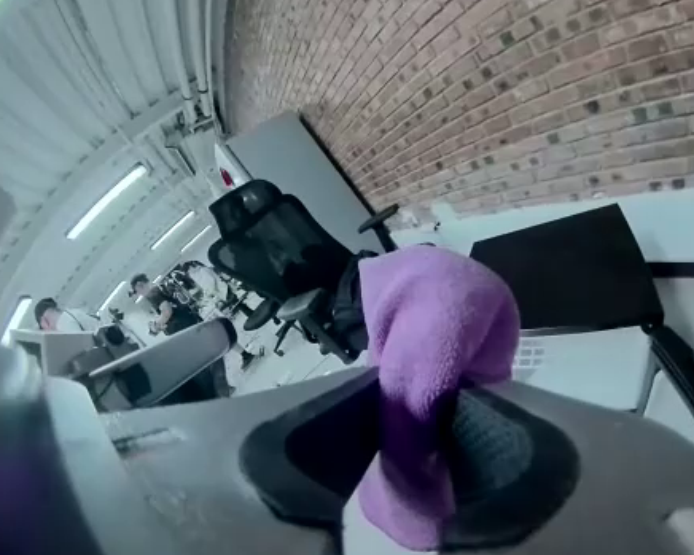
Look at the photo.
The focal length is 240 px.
The spot at <290, 360> further away than the cloth at pixel <435, 325>?
Answer:
Yes
Of the spot at <241, 369> and the spot at <217, 89>, which one is farther from the camera?
Answer:
The spot at <241, 369>, I'd say.
Who is nearer to the camera, the spot at <495, 102> or the spot at <357, 110>?
Answer:
It's the spot at <495, 102>.
